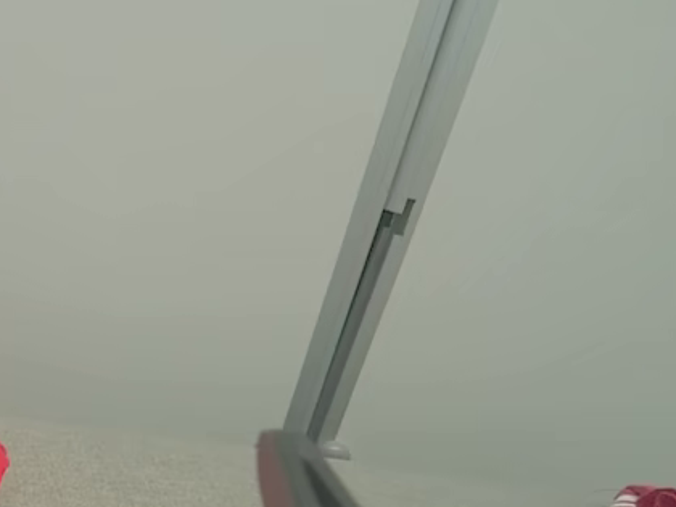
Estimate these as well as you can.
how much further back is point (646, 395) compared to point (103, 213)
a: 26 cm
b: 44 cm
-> a
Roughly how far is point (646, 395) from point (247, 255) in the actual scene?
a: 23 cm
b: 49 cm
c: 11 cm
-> b
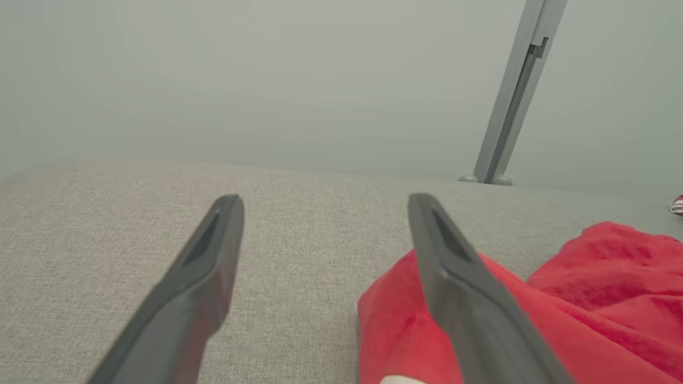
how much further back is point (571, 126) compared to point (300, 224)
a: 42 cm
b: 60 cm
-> a
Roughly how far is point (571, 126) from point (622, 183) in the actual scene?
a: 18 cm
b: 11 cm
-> a
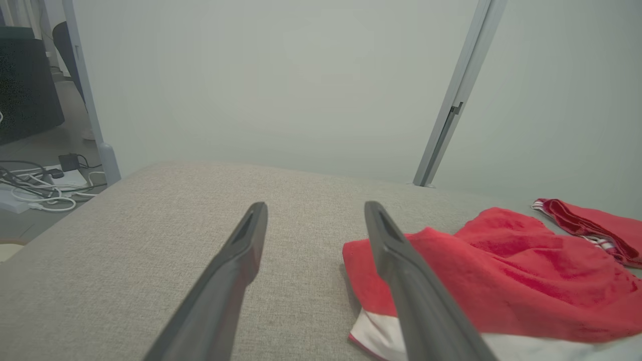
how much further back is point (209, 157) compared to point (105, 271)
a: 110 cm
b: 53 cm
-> b
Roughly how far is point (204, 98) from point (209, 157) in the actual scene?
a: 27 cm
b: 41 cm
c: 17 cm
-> c
